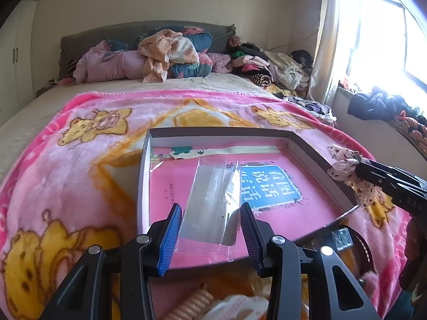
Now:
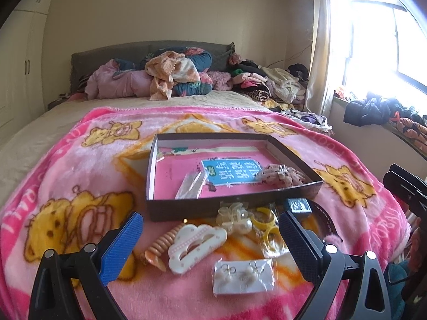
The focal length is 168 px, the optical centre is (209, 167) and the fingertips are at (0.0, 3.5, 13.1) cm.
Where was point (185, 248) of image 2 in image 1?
out of view
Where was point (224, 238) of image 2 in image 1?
[265, 310]
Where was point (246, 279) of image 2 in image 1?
out of view
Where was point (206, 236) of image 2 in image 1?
[242, 313]
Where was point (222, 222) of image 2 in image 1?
[261, 286]
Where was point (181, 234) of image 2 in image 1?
[207, 318]
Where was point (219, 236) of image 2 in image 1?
[260, 310]
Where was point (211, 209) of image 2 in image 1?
[239, 263]
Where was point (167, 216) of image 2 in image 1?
[174, 275]
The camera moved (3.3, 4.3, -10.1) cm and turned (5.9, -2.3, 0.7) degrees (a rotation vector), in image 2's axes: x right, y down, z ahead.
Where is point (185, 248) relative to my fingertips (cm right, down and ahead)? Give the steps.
In image 1: out of view, so can't triangulate
Estimated depth ≈ 16.5 cm
Right of the camera ≈ -2.5 cm
Down from the camera ≈ 8.8 cm
Offset = (right, down, depth) - fingertips = (-2.5, 8.8, 16.5) - (0.0, 3.5, 13.1) = (-2.5, 5.3, 3.4) cm
If I closed now, would that point be between the fingertips? no
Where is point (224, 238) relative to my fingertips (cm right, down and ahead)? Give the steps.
In image 1: (265, 310)
Lens distortion: too large to triangulate
Estimated depth ≈ 17.9 cm
Right of the camera ≈ 1.7 cm
Down from the camera ≈ 8.1 cm
Offset = (right, down, depth) - fingertips = (1.7, 8.1, 17.9) - (0.0, 3.5, 13.1) = (1.7, 4.6, 4.8) cm
If I closed now, would that point be between the fingertips? no
